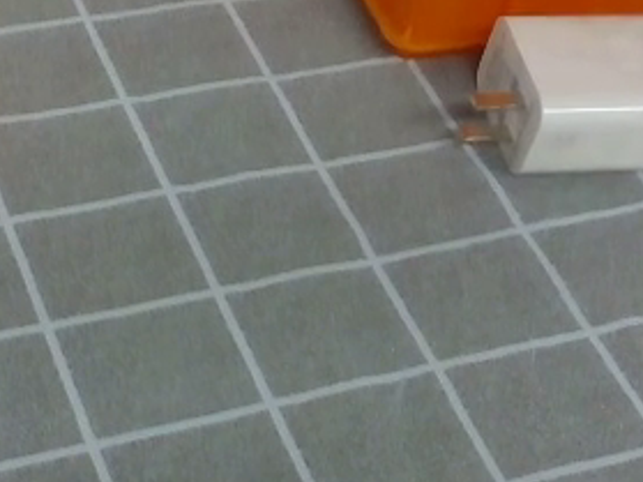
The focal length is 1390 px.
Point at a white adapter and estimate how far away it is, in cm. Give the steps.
Pixel: (579, 91)
Endpoints: (583, 17), (583, 169)
Apparent size = 169 − 17 = 152 px
Actual size ≈ 4.9 cm
Distance from the camera = focal length × actual size / apparent size = 1390 × 4.9 / 152 = 44.8 cm
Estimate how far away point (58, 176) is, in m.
0.406
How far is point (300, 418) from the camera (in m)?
0.363
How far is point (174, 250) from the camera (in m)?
0.393
